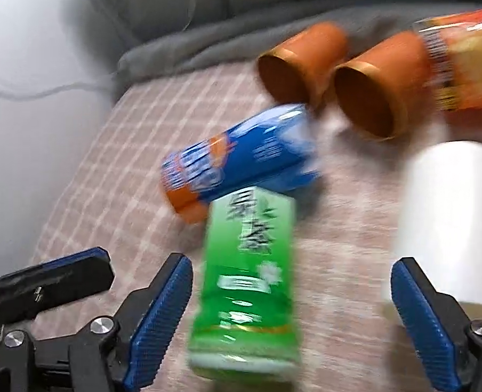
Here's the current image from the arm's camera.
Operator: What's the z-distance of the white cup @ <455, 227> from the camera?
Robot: Around 12.5 cm
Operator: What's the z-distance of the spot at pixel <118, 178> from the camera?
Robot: Around 40.4 cm
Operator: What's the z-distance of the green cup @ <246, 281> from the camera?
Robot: Around 17.9 cm
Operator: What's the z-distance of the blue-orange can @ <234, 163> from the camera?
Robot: Around 23.9 cm
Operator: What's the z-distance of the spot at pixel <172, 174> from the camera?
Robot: Around 25.7 cm
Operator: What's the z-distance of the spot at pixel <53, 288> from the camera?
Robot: Around 13.0 cm
